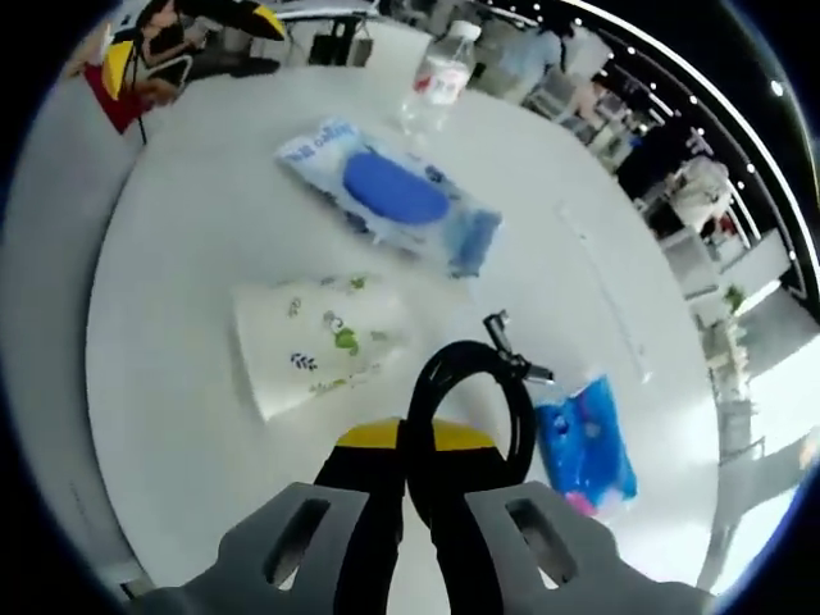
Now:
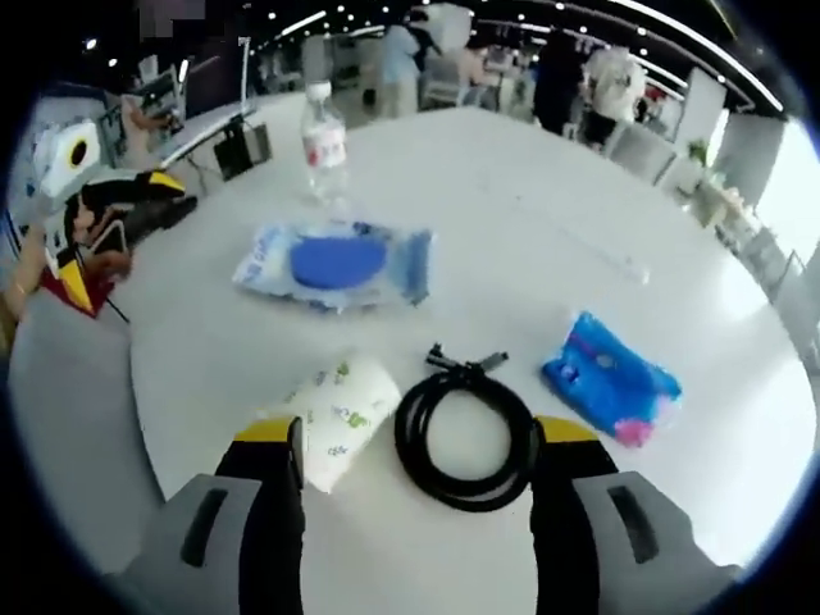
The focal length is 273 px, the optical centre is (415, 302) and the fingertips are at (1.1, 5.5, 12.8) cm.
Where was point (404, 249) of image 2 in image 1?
[467, 219]
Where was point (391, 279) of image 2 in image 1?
[442, 238]
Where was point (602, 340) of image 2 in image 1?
[604, 411]
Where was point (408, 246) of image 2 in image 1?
[472, 219]
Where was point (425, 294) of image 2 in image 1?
[473, 274]
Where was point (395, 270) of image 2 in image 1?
[450, 232]
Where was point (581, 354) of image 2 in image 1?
[576, 412]
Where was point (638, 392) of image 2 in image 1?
[601, 473]
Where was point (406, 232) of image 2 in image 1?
[475, 203]
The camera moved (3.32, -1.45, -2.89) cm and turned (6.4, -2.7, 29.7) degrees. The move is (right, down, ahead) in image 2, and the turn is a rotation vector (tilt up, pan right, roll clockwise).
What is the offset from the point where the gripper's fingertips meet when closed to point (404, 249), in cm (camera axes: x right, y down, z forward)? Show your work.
Match in image 1: (467, 219)
Lens distortion: small
Without the rotation = (467, 219) rotated by (-6.4, 2.7, -29.7) degrees = (439, 232)
Disparity in x = 439 − 404 = 35 px
Pixels from centre = 439 − 415 = 24 px
Depth = (focal length × move right − pixels from centre × move ahead) / disparity = (273 × 3.32 − 24 × (-2.89)) / 35 = (906.36 − (-69.36)) / 35 = 975.72 / 35 = 27.9 cm
Right of the camera ≈ -1.1 cm
Down from the camera ≈ -5.6 cm
From the fingertips = (right, down, depth) − fingertips = (-1.1, -5.6, 27.9) − (1.1, 5.5, 12.8) = (-2.2, -11.1, 15.1) cm
Between the fingers? no
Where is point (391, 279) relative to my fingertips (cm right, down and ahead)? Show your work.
Match in image 1: (442, 238)
Lens distortion: small
Without the rotation = (442, 238) rotated by (-6.4, 2.7, -29.7) degrees = (427, 260)
Disparity in x = 427 − 391 = 36 px
Pixels from centre = 427 − 415 = 12 px
Depth = (focal length × move right − pixels from centre × move ahead) / disparity = (273 × 3.32 − 12 × (-2.89)) / 36 = (906.36 − (-34.68)) / 36 = 941.04 / 36 = 26.1 cm
Right of the camera = (x − centre x) × depth / focal length = (391 − 415) × 26.1 / 273 = -2.3 cm
Down from the camera = (y − centre y) × depth / focal length = (279 − 302) × 26.1 / 273 = -2.2 cm
From the fingertips = (right, down, depth) − fingertips = (-2.3, -2.2, 26.1) − (1.1, 5.5, 12.8) = (-3.4, -7.7, 13.3) cm
Between the fingers? no
